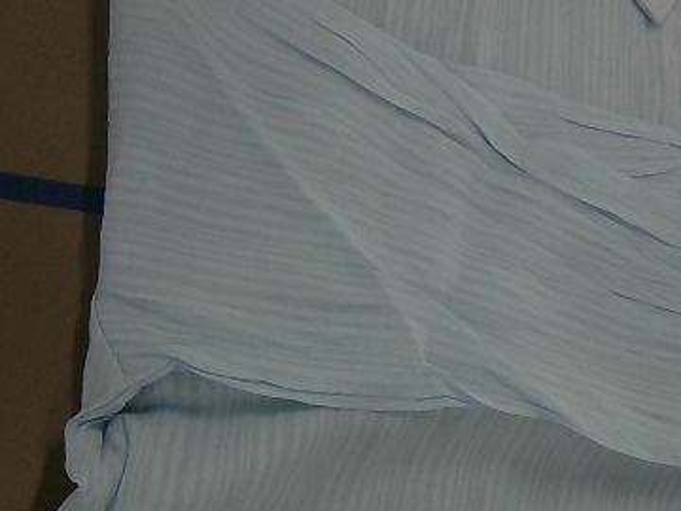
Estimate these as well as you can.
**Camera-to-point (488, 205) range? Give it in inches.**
The camera depth at point (488, 205) is 14.7 inches.

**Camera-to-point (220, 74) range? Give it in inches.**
The camera depth at point (220, 74) is 14.1 inches.

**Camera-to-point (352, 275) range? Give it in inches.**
The camera depth at point (352, 275) is 13.4 inches.

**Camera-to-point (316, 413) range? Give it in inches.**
The camera depth at point (316, 413) is 12.7 inches.

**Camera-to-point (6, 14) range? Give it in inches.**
The camera depth at point (6, 14) is 13.6 inches.

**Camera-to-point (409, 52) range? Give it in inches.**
The camera depth at point (409, 52) is 15.2 inches.

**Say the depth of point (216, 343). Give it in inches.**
Seen from the camera, point (216, 343) lies at a depth of 12.7 inches.

